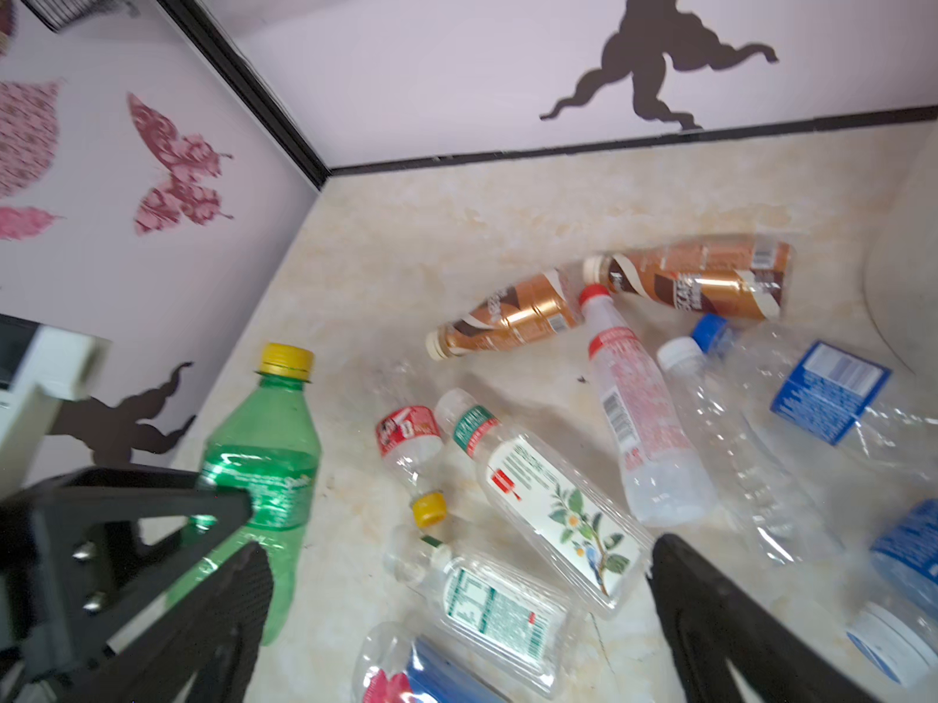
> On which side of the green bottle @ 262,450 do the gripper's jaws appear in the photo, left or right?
right
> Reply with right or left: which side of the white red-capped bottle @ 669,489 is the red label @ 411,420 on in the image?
left
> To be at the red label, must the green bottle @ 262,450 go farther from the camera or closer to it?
farther
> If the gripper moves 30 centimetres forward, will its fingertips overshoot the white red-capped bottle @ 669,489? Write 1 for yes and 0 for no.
1
